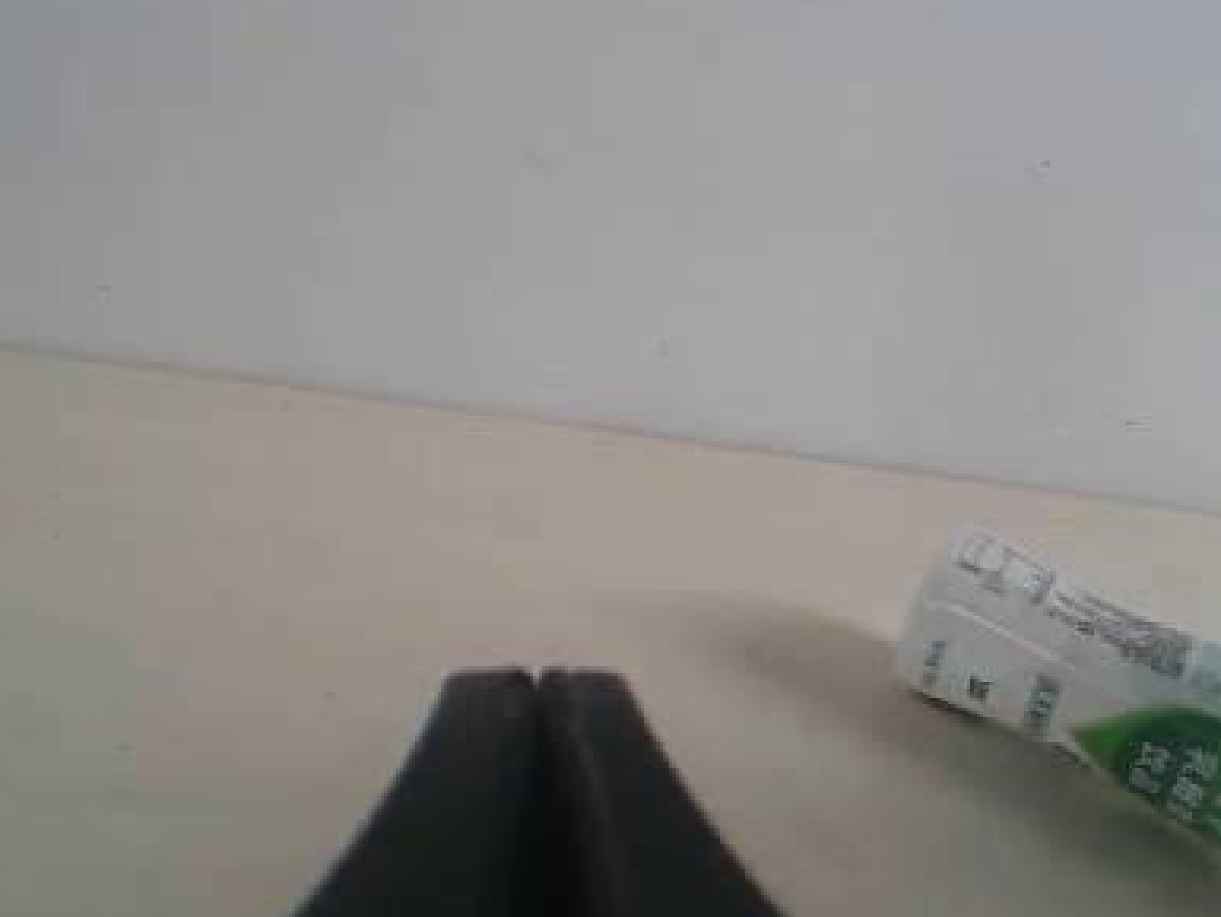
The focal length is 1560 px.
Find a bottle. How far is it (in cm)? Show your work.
Pixel: (1209, 731)
Edge pixels: (1141, 799), (1218, 646)
Span in pixels = sqrt((1218 - 1141)**2 + (799 - 646)**2) = 171 px
Real span ~ 5.8 cm
Depth = focal length * real span / span in pixels = 1560 * 5.8 / 171 = 52.9 cm
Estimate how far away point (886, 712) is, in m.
0.564
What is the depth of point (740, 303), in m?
0.724
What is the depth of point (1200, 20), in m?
0.698
